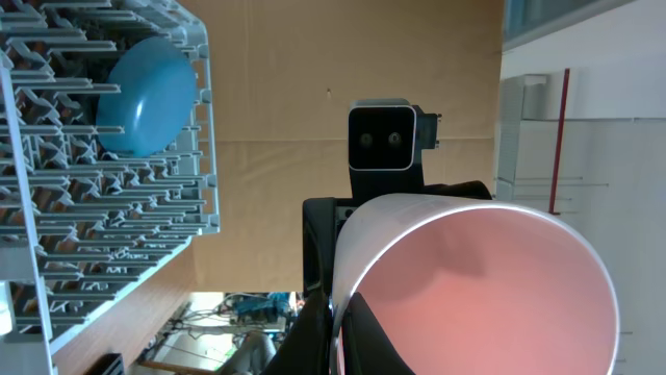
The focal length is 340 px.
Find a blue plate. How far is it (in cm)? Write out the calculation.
Position in the image: (149, 108)
Opposite edges: (125, 155), (170, 43)
Apparent size = √((170 - 125)² + (155 - 43)²) = 121 px
Actual size ≈ 18.3 cm
Depth = focal length · actual size / apparent size = 340 · 18.3 / 121 = 51.4 cm
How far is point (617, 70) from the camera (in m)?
2.374
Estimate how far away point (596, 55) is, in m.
2.117
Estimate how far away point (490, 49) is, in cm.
77.8
